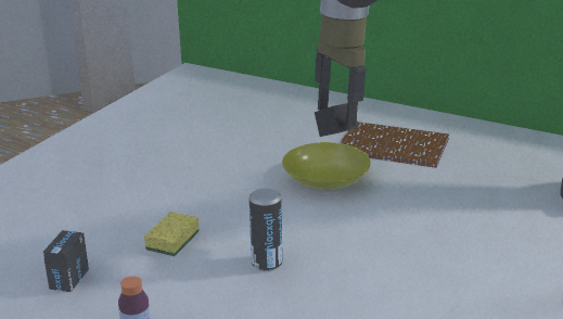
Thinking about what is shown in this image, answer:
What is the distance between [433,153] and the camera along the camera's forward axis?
1800mm

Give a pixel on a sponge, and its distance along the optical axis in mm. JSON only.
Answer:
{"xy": [171, 233], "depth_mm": 1494}

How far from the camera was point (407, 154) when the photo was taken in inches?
70.73

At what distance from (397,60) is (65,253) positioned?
976mm

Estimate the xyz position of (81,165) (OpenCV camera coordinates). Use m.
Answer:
(-0.414, 0.012, 1.796)

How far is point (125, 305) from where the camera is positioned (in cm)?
123.5

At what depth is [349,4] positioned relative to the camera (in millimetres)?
1258

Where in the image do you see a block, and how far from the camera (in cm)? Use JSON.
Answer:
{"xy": [332, 120], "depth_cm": 136.4}

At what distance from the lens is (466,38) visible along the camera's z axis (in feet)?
6.278

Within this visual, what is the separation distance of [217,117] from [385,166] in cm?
44.6

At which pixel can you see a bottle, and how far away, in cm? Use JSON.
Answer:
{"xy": [135, 314], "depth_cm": 123.8}

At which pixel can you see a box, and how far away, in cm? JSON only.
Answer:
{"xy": [66, 260], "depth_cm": 136.9}

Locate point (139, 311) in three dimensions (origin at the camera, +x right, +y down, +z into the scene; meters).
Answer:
(-0.204, 0.219, 1.239)

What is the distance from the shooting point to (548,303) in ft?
4.420

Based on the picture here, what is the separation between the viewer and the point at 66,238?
1.404 metres

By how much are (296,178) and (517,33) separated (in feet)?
1.992

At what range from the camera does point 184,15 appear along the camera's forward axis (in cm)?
226.8
